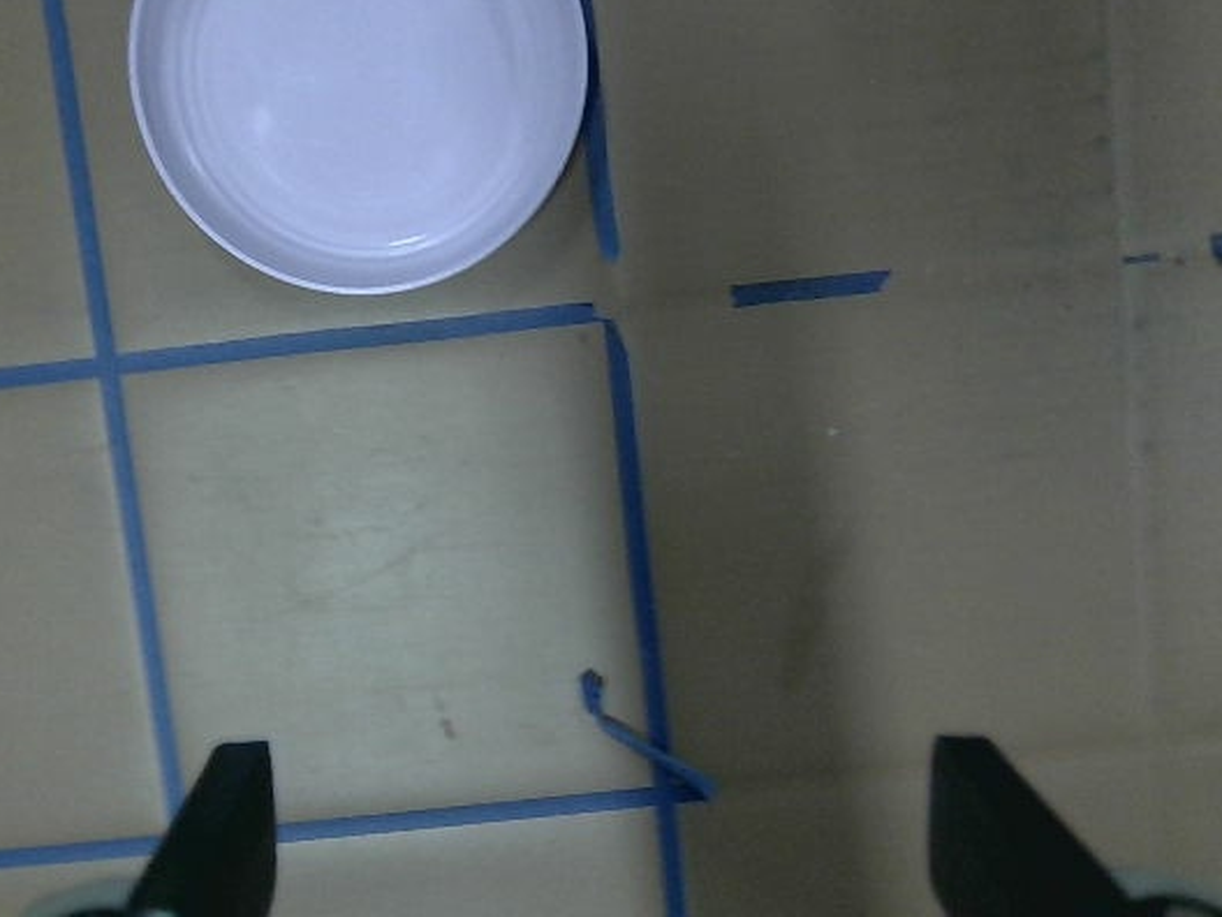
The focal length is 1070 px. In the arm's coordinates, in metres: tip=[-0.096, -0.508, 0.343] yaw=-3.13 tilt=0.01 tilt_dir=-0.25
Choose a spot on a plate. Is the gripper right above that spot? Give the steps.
Plate: pixel (357, 38)
Spot straight below the gripper: (559, 411)
Gap right in the picture ≈ -0.090 m
Gap up in the picture ≈ 0.171 m
Picture right, in the arm's axes = (cos(yaw), sin(yaw)) = (cos(-3.13), sin(-3.13)) = (-1.000, -0.012)
Picture up, in the arm's axes = (-sin(yaw), cos(yaw)) = (0.012, -1.000)
Move = gap right · picture right + gap up · picture up = -0.090 · (-1.000, -0.012) + 0.171 · (0.012, -1.000) = (0.092, -0.170) m
Goal = tip + move = (-0.096, -0.508) + (0.092, -0.170) = (-0.004, -0.678) m
Length of the move = √(0.092² + (-0.170)²) = 0.193 m
Lined up (within 0.02 m)? 0.193 ≥ 0.02, so no
